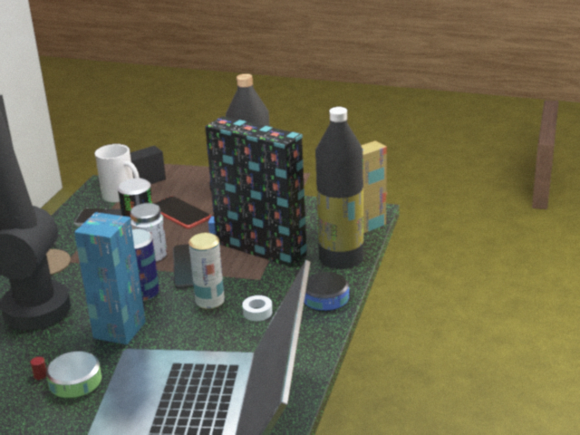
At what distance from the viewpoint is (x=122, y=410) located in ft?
4.751

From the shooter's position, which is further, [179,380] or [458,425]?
[458,425]

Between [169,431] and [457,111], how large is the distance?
2.923 metres

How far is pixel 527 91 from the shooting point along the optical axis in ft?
13.590

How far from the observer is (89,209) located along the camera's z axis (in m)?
2.038

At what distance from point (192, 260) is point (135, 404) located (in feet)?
0.990

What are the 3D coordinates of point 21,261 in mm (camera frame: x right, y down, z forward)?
(-461, 75, 1601)

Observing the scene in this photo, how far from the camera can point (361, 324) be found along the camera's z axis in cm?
271.7

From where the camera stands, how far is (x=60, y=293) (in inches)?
67.07

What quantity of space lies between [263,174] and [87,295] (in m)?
0.396

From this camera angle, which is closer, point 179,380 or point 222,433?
point 222,433

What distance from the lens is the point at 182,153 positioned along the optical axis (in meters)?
3.803

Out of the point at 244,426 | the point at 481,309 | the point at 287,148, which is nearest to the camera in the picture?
the point at 244,426

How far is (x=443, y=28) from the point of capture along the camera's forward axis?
4.138 metres

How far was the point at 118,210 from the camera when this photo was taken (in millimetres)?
2028

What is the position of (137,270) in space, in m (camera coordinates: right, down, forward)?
(-0.264, 0.092, 1.615)

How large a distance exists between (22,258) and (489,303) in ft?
5.244
